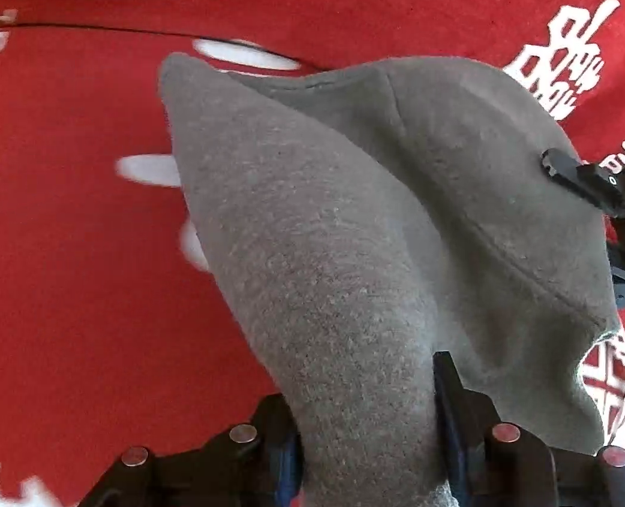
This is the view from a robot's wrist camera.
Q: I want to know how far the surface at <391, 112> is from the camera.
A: It's 6 inches away.
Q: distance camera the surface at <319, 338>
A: Approximately 4 inches.
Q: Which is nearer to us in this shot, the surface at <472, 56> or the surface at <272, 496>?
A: The surface at <272, 496>, it seems.
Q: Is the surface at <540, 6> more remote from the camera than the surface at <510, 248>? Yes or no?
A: Yes
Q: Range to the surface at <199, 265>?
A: The surface at <199, 265> sits about 9 inches away.
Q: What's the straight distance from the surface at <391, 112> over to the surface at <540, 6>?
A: About 10 inches, straight-line.
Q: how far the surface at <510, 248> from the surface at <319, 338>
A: Roughly 4 inches in a straight line.
